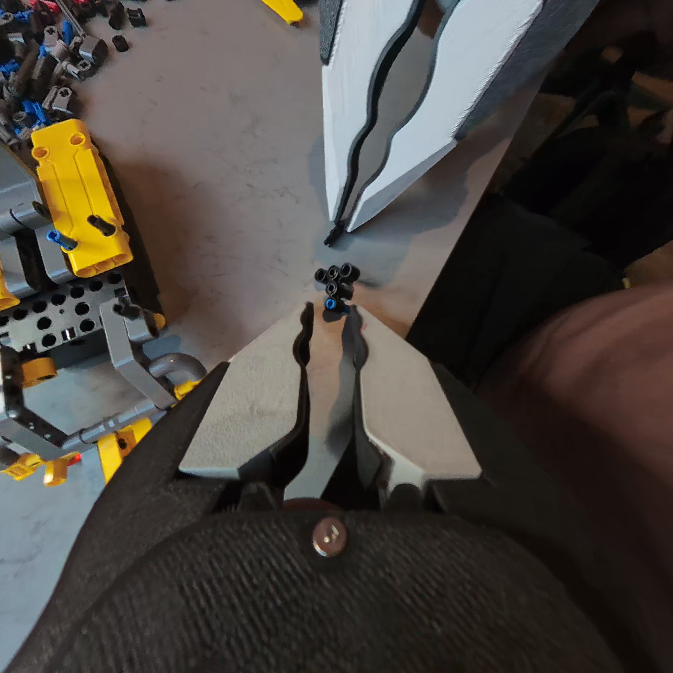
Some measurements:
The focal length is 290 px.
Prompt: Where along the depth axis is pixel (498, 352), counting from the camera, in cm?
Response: 25 cm

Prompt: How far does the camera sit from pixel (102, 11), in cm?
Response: 18 cm

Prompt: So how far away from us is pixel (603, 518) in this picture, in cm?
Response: 13 cm

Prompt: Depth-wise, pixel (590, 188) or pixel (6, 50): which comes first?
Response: Pixel (6, 50)

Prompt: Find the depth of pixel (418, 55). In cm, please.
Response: 19 cm

